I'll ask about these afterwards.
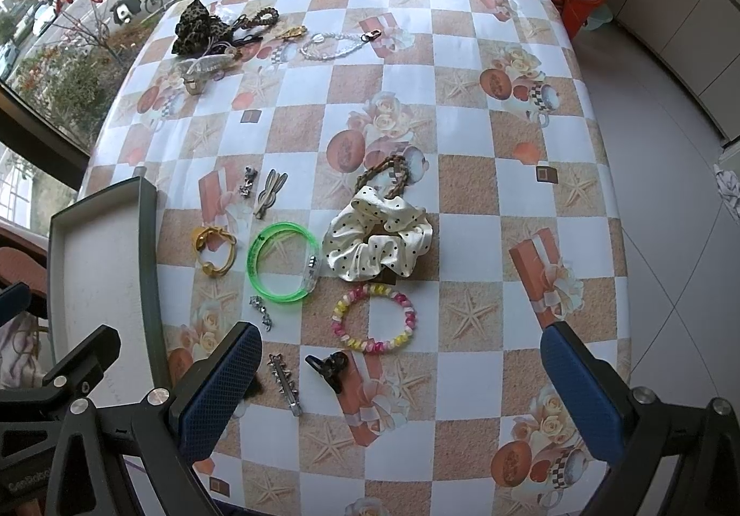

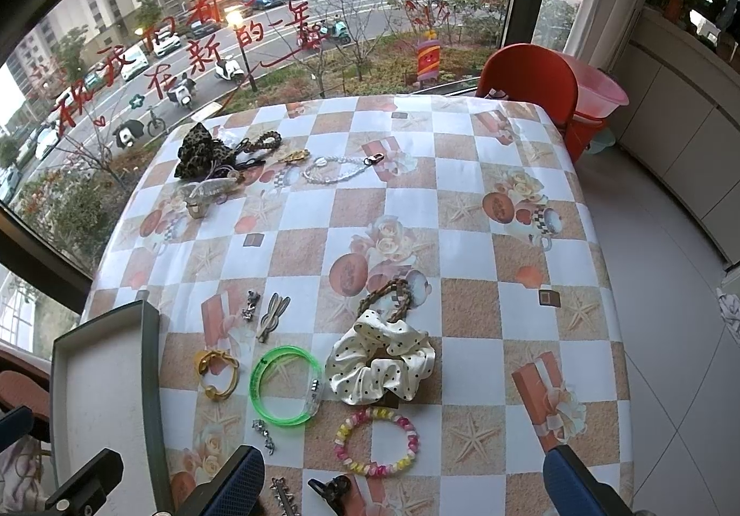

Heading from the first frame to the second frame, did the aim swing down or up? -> Up.
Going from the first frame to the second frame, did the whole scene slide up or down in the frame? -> Down.
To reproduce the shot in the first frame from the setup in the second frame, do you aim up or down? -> Down.
